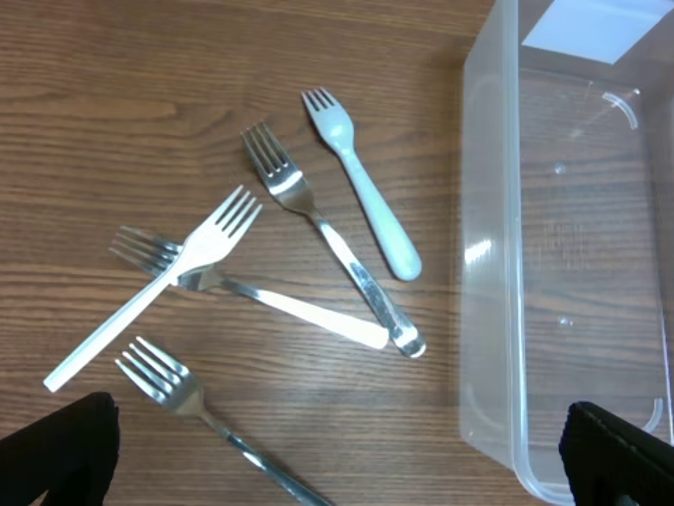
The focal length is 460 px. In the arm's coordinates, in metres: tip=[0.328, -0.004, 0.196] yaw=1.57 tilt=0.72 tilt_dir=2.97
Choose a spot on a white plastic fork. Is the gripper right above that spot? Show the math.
White plastic fork: at (330, 117)
Where the gripper would land: (290, 385)
Error right in the picture ≈ 0.021 m
Error up in the picture ≈ 0.188 m
Picture right, in the arm's axes = (cos(yaw), sin(yaw)) = (cos(1.57), sin(1.57)) = (0.001, 1.000)
Picture up, in the arm's axes = (-sin(yaw), cos(yaw)) = (-1.000, 0.001)
Move = error right · picture right + error up · picture up = 0.021 · (0.001, 1.000) + 0.188 · (-1.000, 0.001) = (-0.188, 0.021) m
Target = tip + move = (0.328, -0.004) + (-0.188, 0.021) = (0.140, 0.017) m
Length of the move = √((-0.188)² + 0.021²) = 0.189 m
Lined up (within 0.02 m)? 0.189 ≥ 0.02, so no
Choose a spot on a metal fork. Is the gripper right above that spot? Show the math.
Metal fork: at (280, 173)
Where the gripper would land: (290, 385)
Error right in the picture ≈ -0.013 m
Error up in the picture ≈ 0.142 m
Picture right, in the arm's axes = (cos(yaw), sin(yaw)) = (cos(1.57), sin(1.57)) = (0.001, 1.000)
Picture up, in the arm's axes = (-sin(yaw), cos(yaw)) = (-1.000, 0.001)
Move = error right · picture right + error up · picture up = -0.013 · (0.001, 1.000) + 0.142 · (-1.000, 0.001) = (-0.142, -0.013) m
Target = tip + move = (0.328, -0.004) + (-0.142, -0.013) = (0.186, -0.017) m
Length of the move = √((-0.142)² + (-0.013)²) = 0.143 m
Lined up (within 0.02 m)? 0.143 ≥ 0.02, so no
